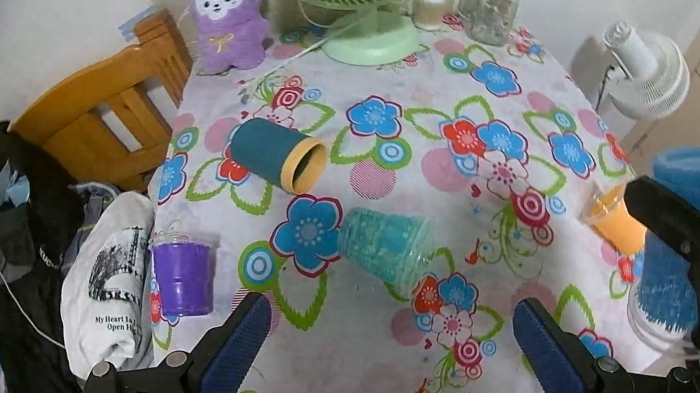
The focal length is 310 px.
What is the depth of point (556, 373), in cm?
7.3
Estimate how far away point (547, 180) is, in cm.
36.4
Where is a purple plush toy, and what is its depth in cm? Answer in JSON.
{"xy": [227, 11], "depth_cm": 36.4}
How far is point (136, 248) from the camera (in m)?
0.42
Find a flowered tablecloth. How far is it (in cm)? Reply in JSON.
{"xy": [397, 385], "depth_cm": 25.7}
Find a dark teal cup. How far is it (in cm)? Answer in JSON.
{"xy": [277, 155], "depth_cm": 30.7}
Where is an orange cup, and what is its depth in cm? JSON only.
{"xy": [613, 220], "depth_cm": 28.9}
